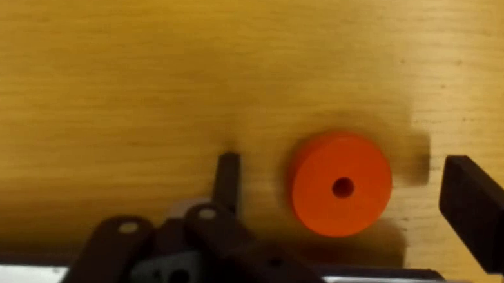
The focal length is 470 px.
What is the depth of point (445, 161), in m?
0.174
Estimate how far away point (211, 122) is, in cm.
15.9
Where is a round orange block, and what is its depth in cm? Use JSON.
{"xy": [340, 180], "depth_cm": 16.6}
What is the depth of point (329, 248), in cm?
17.9
